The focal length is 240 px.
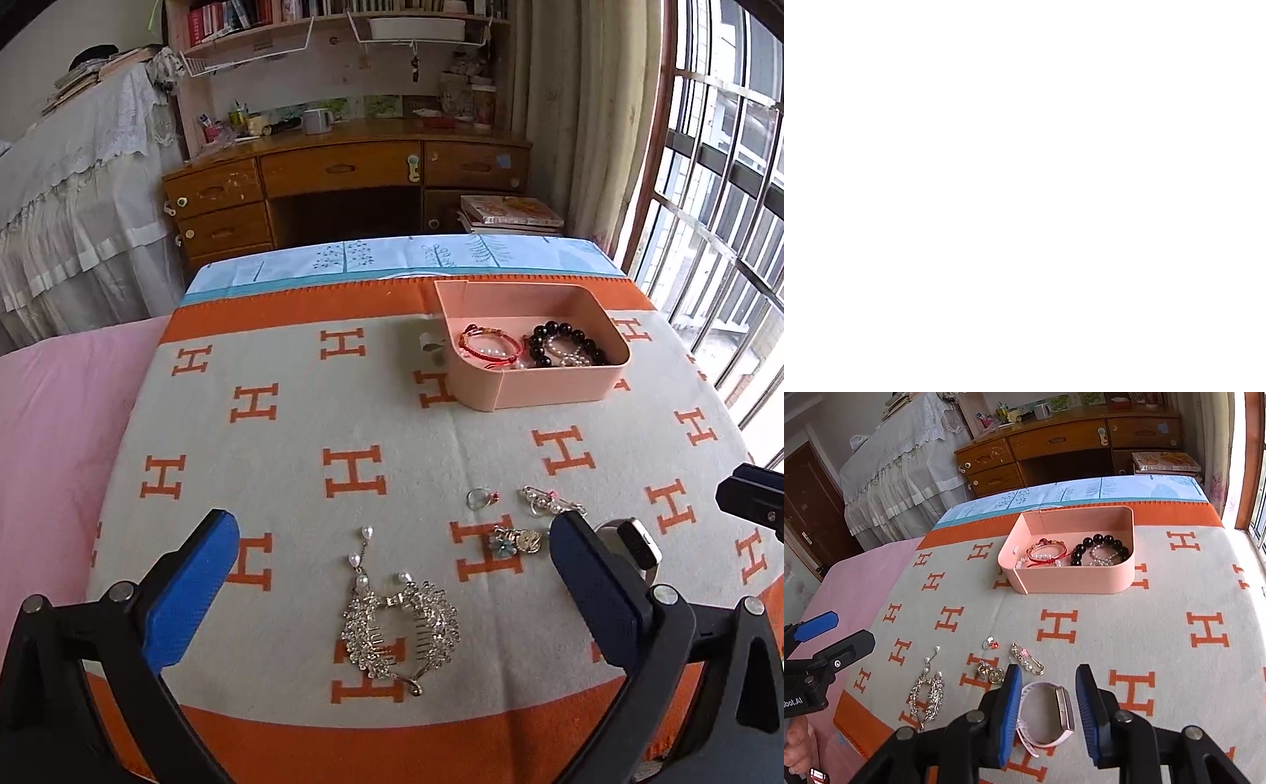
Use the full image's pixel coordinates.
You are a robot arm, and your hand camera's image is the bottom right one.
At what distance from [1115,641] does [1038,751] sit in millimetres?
138

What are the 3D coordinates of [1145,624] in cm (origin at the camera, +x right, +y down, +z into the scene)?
(13.0, 3.8, 23.2)

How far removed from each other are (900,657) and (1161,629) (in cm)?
37.7

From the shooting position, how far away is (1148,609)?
242 millimetres

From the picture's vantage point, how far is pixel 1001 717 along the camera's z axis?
0.246 feet

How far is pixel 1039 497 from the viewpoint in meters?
0.513

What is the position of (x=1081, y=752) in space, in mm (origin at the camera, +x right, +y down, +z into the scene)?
(48, 147, 172)

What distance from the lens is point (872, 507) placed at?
1.581 meters

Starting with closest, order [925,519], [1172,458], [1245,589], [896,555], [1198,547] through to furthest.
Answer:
[1245,589] → [1198,547] → [1172,458] → [896,555] → [925,519]

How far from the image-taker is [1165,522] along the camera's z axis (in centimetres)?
32.4

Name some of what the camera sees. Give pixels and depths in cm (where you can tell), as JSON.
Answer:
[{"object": "charm", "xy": [989, 672], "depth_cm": 26.3}, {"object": "black bead bracelet", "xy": [1099, 553]}, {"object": "pink tray", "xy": [1075, 579], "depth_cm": 27.3}, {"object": "brooch", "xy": [1028, 658], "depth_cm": 25.6}, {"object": "orange-patterned blanket", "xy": [1125, 629], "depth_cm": 23.8}, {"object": "ring", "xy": [991, 644]}]

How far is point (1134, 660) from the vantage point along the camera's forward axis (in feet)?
0.693

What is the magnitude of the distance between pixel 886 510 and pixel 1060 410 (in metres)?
1.376

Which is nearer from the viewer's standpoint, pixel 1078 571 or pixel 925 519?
pixel 1078 571

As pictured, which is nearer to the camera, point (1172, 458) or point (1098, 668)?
point (1098, 668)

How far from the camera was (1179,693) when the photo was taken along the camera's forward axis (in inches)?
6.73

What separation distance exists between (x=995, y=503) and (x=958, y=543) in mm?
157

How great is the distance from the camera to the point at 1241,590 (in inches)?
7.93
